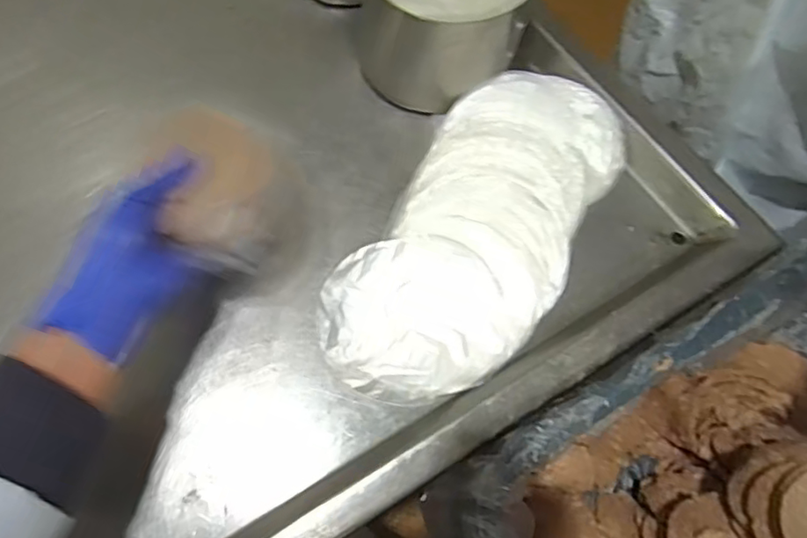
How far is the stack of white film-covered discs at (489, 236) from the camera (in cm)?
46.0
